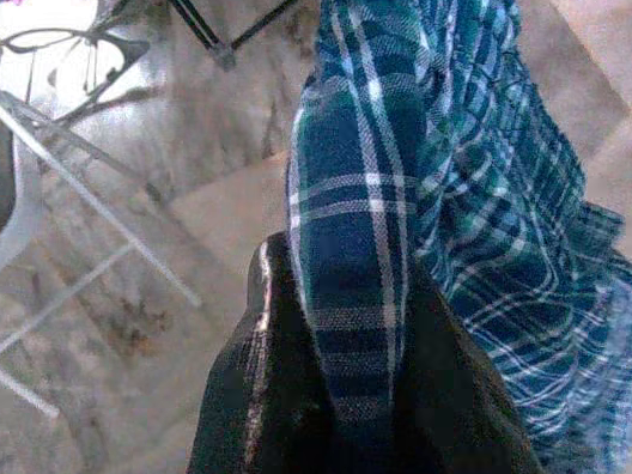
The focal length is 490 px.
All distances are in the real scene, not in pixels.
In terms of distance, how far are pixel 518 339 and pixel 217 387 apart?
0.094 metres

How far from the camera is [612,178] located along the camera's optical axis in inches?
31.63

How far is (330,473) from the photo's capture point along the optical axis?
6.0 cm

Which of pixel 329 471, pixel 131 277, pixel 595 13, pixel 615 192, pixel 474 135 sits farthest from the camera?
pixel 131 277

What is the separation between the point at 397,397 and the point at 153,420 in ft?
3.199

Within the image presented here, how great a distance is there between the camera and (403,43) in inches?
2.89

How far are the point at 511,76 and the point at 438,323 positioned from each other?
91 millimetres

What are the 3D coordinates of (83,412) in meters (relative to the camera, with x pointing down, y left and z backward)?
(0.363, 0.481, -0.995)

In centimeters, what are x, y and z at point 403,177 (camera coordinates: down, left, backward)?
(-0.8, -1.1, -6.4)

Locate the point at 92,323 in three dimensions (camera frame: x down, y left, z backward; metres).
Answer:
(0.197, 0.505, -1.090)

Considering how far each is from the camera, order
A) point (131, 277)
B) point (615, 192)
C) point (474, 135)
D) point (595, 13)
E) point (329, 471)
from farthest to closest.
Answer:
point (131, 277) > point (595, 13) > point (615, 192) > point (474, 135) > point (329, 471)

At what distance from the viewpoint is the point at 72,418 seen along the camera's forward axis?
1.000m

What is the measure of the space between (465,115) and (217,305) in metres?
0.909

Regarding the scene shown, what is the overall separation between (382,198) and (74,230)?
1.356 meters

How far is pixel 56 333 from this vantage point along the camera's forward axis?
112.3 cm

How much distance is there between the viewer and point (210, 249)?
104.8 cm

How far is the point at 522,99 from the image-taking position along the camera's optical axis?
5.43 inches

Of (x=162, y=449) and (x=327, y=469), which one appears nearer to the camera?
(x=327, y=469)

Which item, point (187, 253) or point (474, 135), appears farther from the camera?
point (187, 253)

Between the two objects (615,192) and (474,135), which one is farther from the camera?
(615,192)

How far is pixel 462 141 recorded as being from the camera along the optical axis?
4.48 inches

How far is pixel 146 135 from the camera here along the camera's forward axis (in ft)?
4.315
